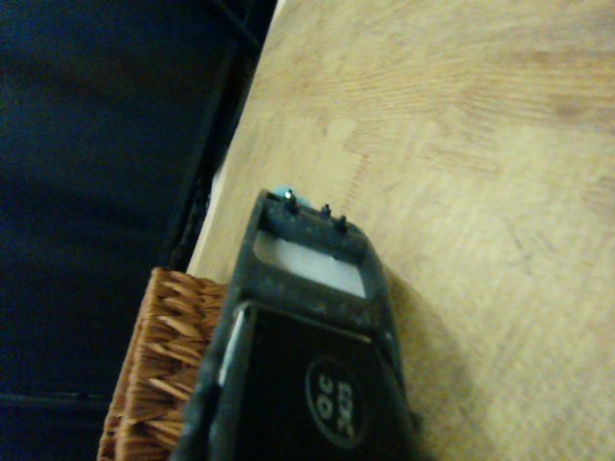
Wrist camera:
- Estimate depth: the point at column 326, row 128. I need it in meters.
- The point at column 326, row 128 lies at roughly 0.214 m from the camera.
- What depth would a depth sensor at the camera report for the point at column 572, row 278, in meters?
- The distance between the lens and the point at column 572, row 278 is 0.066 m.
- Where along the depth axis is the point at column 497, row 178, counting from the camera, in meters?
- The camera's distance to the point at column 497, row 178 comes out to 0.091 m.
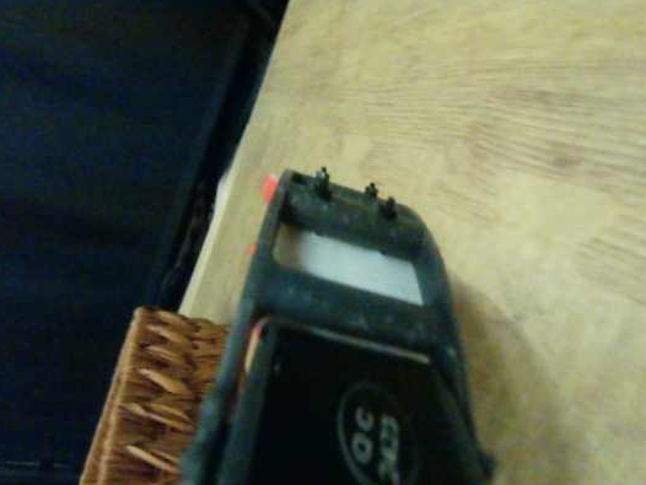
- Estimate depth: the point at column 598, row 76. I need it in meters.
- The point at column 598, row 76 lies at roughly 0.094 m from the camera.
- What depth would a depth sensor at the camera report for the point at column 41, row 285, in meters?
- The distance between the lens and the point at column 41, row 285 is 0.496 m.
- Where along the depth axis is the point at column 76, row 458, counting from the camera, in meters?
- The camera's distance to the point at column 76, row 458 comes out to 0.574 m.
